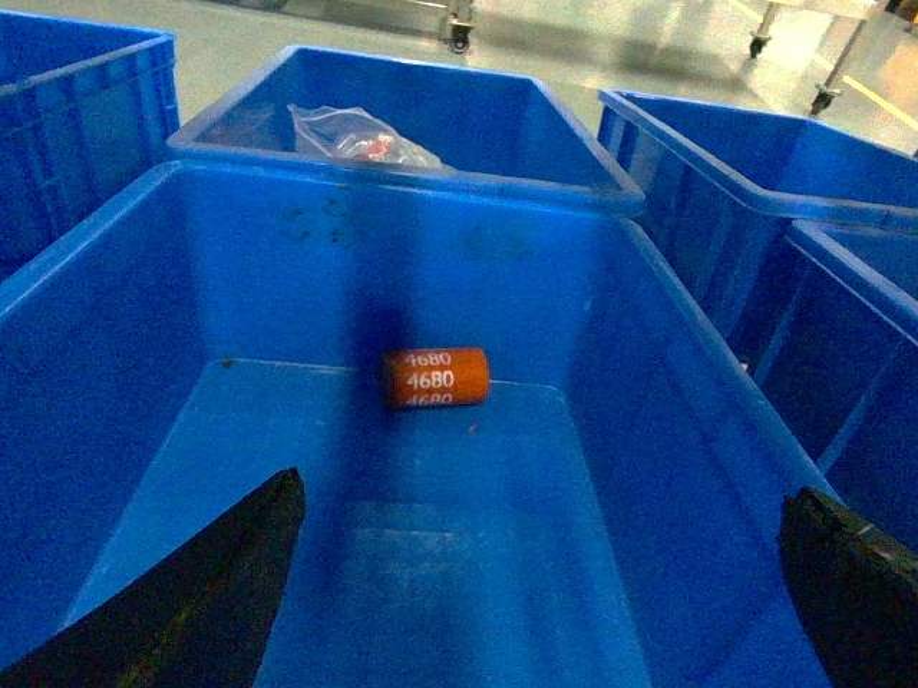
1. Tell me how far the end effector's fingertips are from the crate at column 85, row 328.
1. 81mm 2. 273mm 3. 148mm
2. 273mm
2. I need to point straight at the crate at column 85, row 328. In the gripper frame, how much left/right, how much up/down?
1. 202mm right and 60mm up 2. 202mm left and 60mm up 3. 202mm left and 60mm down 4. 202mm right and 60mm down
3. 202mm left and 60mm down
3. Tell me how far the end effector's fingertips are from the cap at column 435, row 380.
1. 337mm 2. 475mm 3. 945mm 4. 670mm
1. 337mm
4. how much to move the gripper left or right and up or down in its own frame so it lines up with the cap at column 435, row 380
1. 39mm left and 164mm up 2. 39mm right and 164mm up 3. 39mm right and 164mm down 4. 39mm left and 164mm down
4. 39mm left and 164mm down
